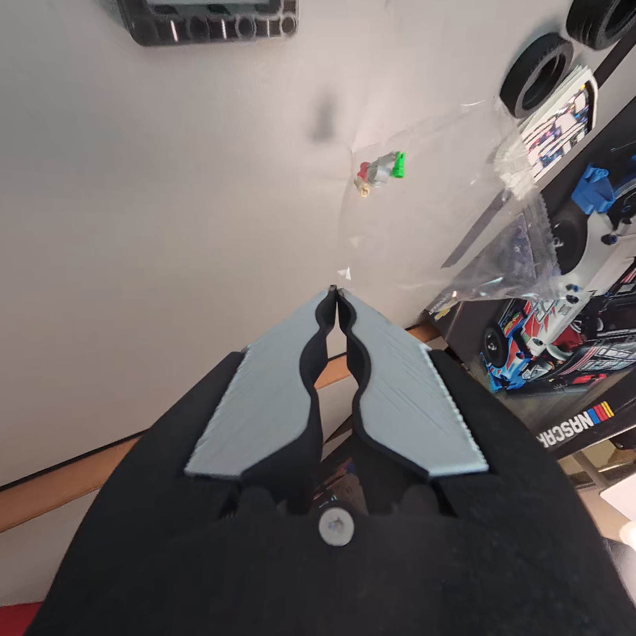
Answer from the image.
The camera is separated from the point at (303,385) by 8.4 cm.
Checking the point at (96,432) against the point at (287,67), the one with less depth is the point at (287,67).
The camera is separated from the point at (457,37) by 15.8 cm.
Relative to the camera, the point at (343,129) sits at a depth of 16.9 cm.
